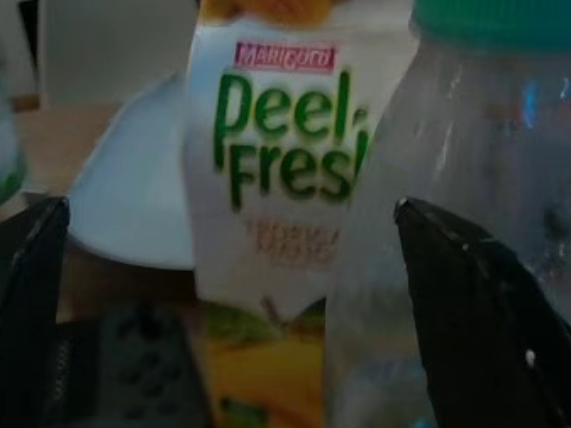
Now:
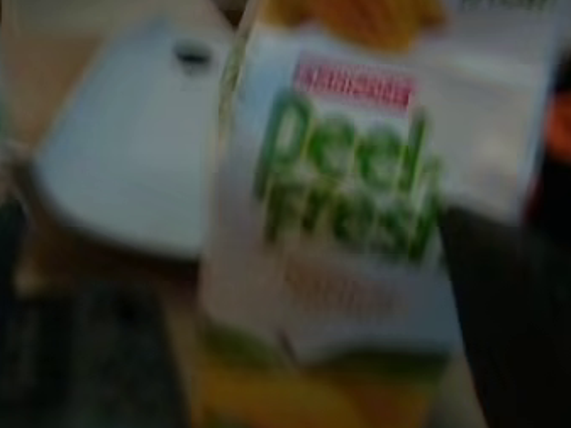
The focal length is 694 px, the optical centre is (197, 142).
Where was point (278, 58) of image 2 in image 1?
[220, 47]
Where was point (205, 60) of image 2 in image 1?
hidden
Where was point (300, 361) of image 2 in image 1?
[284, 322]
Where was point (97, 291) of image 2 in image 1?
[122, 315]
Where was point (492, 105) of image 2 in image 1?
[399, 52]
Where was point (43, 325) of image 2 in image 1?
[73, 349]
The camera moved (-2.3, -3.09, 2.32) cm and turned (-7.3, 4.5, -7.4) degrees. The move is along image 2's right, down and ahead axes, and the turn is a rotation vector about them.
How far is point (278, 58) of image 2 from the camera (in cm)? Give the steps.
In image 1: (220, 47)
Lens distortion: small
With the camera's turn undone = (220, 47) rotated by (7.3, -4.5, 7.4) degrees = (184, -45)
Disparity in y = -45 − 58 = -103 px
Pixels from centre = -45 − 142 = -187 px
Depth = (focal length × move down − pixels from centre × move ahead) / disparity = (694 × (-3.09) − (-187) × 2.32) / (-103) = (-2144.46 − (-433.84)) / (-103) = -1710.62 / (-103) = 16.6 cm
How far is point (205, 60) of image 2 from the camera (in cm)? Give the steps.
In image 1: hidden, so can't triangulate
Depth ≈ 49.8 cm
